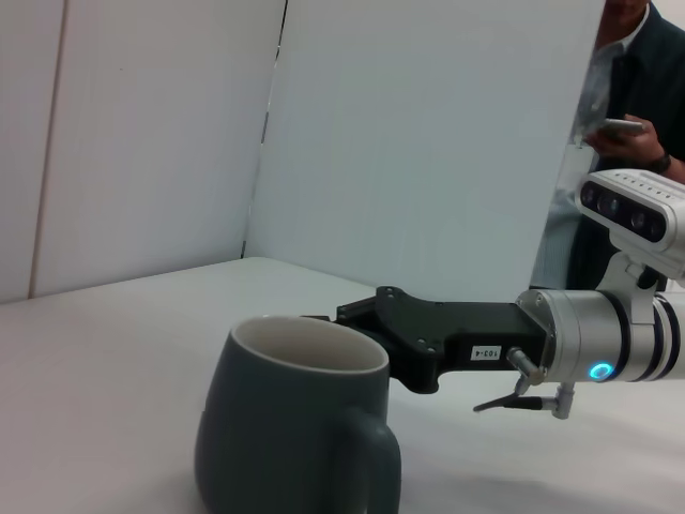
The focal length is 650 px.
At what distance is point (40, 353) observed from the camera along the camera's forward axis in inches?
18.40

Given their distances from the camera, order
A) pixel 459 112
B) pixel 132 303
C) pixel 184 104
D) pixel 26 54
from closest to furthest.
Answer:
1. pixel 26 54
2. pixel 132 303
3. pixel 184 104
4. pixel 459 112

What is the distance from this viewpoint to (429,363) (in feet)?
1.139

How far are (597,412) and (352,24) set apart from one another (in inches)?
21.96

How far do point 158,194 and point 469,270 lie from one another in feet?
1.289

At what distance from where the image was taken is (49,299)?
587 mm

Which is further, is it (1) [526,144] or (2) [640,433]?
(1) [526,144]

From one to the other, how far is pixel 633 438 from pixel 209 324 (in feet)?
1.211

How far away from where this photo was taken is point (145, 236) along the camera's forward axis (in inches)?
27.67

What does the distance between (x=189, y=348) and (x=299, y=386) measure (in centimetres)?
27.9

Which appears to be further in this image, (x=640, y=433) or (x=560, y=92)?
(x=560, y=92)

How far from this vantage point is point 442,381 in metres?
0.567

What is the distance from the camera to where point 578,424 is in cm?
52.7

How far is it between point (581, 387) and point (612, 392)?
31 mm

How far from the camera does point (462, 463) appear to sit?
419 millimetres

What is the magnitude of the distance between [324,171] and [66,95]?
0.399m

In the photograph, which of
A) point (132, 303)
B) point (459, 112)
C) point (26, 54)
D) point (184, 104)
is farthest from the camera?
point (459, 112)

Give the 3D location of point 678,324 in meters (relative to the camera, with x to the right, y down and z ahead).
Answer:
(0.195, 0.037, 0.376)

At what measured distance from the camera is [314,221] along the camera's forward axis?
2.951 feet

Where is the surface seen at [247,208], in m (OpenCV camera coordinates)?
(-0.123, -0.072, 0.912)

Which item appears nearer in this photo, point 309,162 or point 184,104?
point 184,104

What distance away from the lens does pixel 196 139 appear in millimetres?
746

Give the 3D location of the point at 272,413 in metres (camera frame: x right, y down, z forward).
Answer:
(-0.026, 0.065, 0.275)
